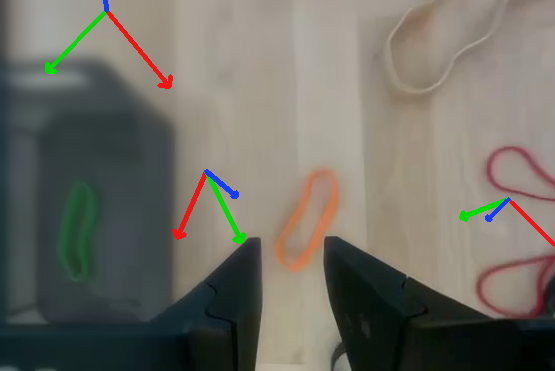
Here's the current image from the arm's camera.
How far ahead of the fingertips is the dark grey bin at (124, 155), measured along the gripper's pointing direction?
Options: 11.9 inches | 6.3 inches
6.3 inches
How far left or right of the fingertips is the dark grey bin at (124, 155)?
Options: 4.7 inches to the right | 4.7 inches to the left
4.7 inches to the left
